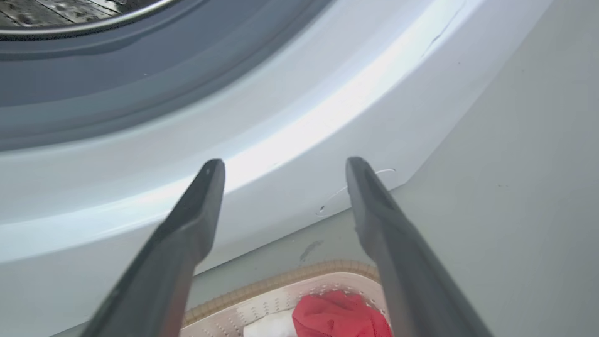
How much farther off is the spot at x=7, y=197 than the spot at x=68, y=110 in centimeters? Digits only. 2.9
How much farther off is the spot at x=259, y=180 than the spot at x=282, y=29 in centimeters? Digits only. 9.5
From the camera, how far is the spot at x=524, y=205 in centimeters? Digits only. 50.2
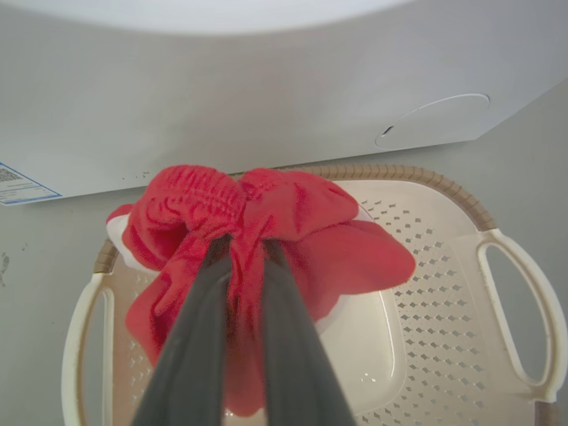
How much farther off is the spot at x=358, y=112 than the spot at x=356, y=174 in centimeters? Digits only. 4.1
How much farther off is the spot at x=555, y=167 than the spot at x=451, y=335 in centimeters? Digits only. 17.0
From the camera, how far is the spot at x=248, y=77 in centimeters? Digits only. 19.9
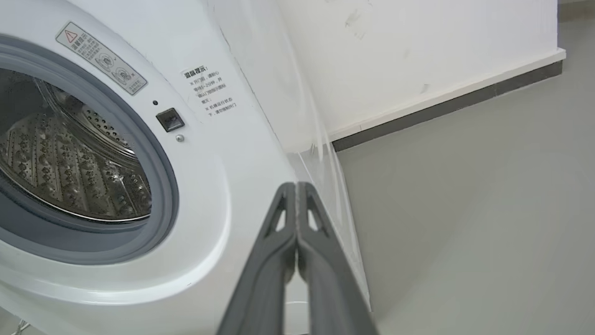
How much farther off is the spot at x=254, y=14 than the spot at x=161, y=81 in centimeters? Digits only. 12.6
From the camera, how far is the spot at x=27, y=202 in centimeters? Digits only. 49.5
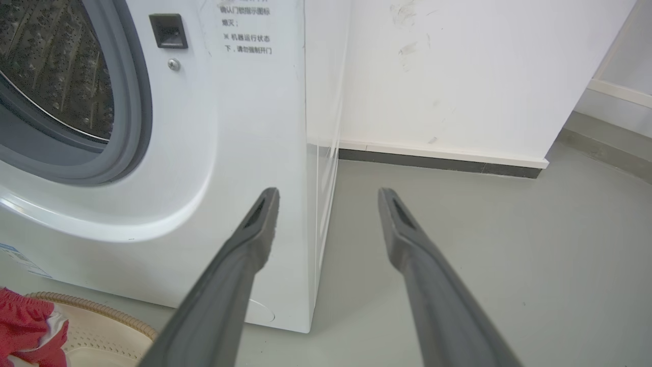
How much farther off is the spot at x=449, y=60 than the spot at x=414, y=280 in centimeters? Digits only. 62.0
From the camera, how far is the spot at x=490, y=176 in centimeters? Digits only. 86.6
